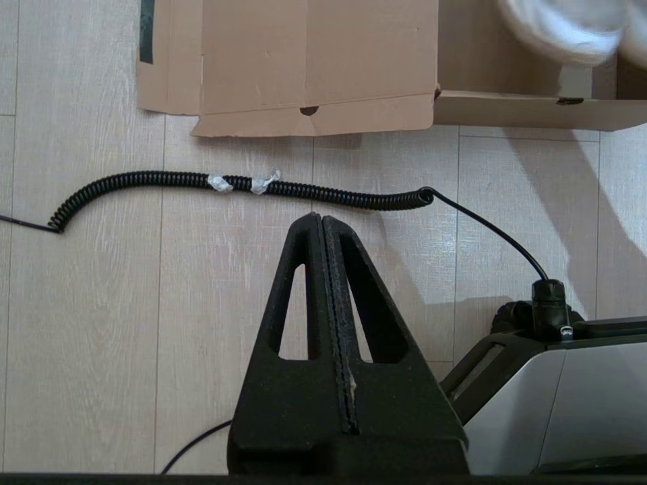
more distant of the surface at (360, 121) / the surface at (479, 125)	surface at (479, 125)
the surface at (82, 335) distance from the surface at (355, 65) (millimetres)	510
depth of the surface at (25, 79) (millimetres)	564
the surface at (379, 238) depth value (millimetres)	625
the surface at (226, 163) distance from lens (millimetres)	600
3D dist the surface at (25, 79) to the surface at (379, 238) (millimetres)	538
